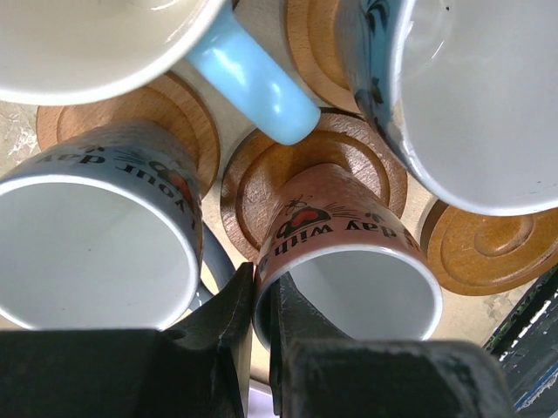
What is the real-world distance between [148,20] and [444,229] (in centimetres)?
19.7

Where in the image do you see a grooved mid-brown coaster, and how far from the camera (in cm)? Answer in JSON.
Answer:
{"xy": [261, 184], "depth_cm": 18.9}

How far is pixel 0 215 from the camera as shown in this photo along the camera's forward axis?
101mm

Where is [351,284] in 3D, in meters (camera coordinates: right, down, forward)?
(0.033, 0.035, 0.166)

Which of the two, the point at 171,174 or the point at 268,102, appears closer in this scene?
the point at 268,102

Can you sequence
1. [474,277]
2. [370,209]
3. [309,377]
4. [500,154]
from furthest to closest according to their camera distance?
1. [474,277]
2. [370,209]
3. [500,154]
4. [309,377]

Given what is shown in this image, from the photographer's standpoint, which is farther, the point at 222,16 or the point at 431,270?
the point at 431,270

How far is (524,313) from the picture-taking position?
11.25 inches

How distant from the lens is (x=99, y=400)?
30 millimetres

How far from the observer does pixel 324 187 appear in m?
0.144

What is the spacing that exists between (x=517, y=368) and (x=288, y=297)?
0.334 metres

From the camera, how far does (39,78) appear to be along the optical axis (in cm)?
6.7

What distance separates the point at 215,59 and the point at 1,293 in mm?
103

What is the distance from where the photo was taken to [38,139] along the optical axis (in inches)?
6.61

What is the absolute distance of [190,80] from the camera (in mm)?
166

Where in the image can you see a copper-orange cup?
[350,252]

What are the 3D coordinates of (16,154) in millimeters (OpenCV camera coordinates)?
(-141, -30, 177)

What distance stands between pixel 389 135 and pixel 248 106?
0.033 metres

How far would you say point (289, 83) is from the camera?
0.246ft
